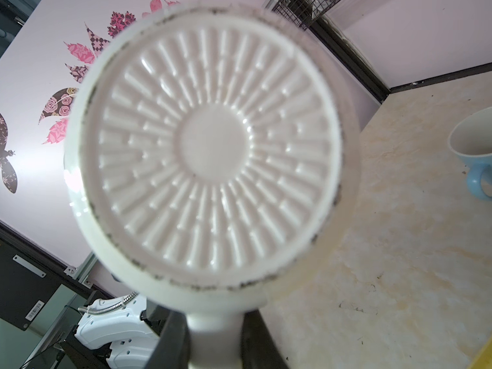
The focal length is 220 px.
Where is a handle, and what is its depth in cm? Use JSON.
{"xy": [215, 330], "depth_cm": 6.1}
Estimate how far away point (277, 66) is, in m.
0.07
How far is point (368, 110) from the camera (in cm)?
73.4
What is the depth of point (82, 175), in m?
0.06
